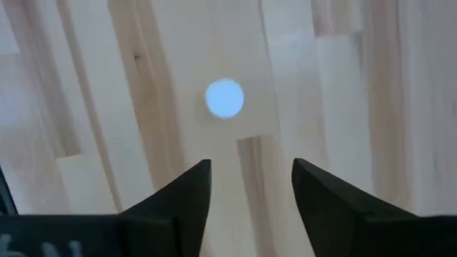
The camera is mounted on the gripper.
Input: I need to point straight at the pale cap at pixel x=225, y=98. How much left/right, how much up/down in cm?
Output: 1.5cm left / 2.1cm up
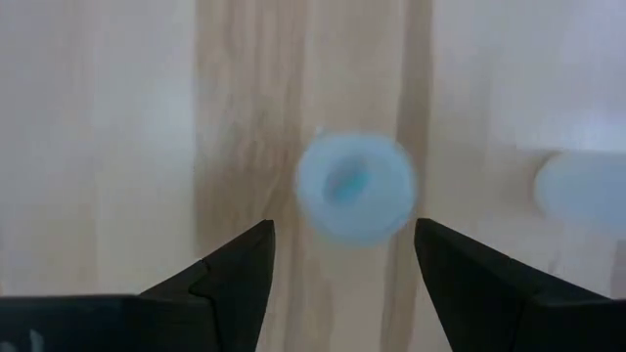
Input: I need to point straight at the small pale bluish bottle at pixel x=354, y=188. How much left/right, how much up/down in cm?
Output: 0.7cm right / 0.2cm up
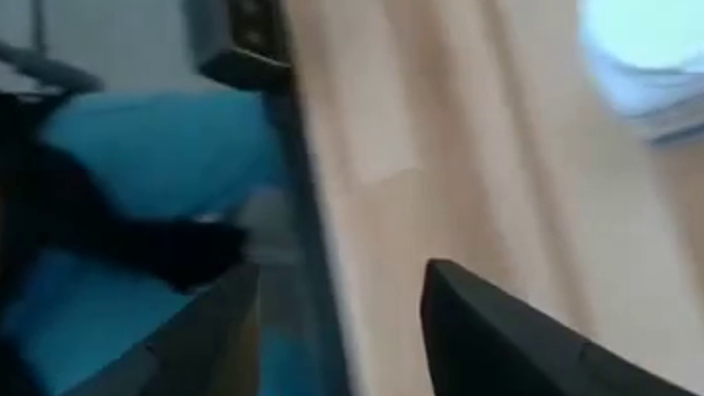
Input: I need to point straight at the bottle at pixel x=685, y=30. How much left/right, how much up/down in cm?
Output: 8.7cm right / 3.6cm up
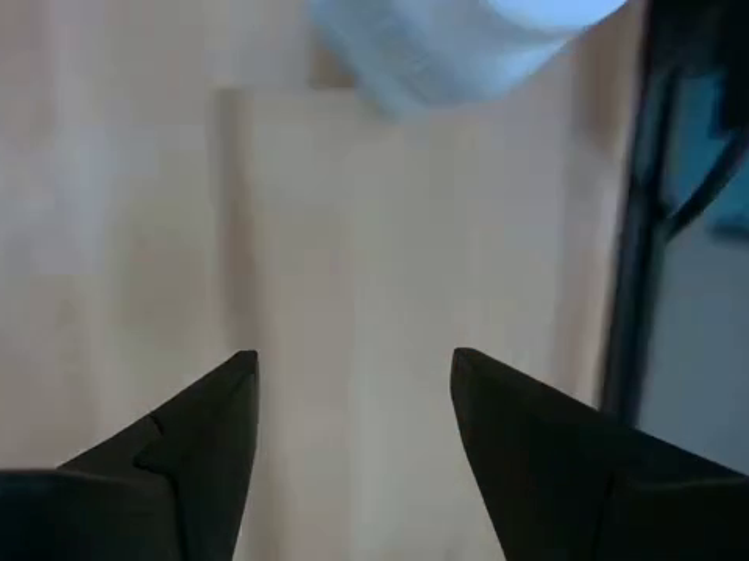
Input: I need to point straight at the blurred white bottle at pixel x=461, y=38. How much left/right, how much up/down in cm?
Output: 1.8cm right / 6.7cm up
